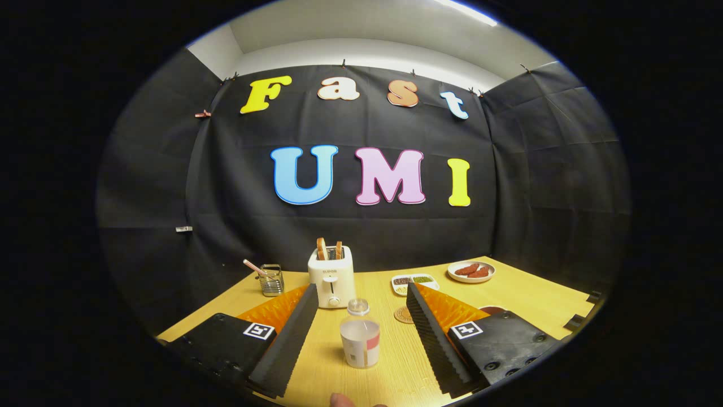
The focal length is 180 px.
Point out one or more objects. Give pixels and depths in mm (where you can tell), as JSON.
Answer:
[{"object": "divided dish", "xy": [402, 286], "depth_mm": 557}, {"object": "round brown coaster", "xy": [404, 315], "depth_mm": 392}, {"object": "white toaster", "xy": [331, 276], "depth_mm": 432}, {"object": "small clear plastic bottle", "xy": [359, 336]}, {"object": "wooden table", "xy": [536, 305]}, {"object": "glass", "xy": [271, 280]}]

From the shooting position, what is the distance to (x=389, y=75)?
2.881ft

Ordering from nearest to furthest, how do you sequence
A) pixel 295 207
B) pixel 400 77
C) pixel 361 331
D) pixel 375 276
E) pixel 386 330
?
pixel 361 331 → pixel 386 330 → pixel 375 276 → pixel 295 207 → pixel 400 77

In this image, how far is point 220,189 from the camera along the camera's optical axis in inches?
26.94

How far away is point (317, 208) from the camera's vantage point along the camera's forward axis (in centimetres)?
78.5

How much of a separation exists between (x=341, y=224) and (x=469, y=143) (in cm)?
96.0

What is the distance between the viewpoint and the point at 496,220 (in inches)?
41.10

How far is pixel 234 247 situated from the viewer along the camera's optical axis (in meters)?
0.699

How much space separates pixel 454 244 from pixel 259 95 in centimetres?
148.7

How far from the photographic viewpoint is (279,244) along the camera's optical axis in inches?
29.38

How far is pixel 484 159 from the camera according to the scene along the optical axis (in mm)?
1010

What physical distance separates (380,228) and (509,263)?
93.6 centimetres

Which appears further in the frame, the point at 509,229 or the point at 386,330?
the point at 509,229

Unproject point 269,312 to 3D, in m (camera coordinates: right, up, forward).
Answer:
(-0.060, -0.072, 0.086)

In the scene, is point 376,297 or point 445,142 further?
point 445,142

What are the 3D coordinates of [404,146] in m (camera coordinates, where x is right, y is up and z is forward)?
(0.188, 0.373, 0.876)

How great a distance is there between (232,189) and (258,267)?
0.433 meters

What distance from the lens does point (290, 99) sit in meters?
0.757
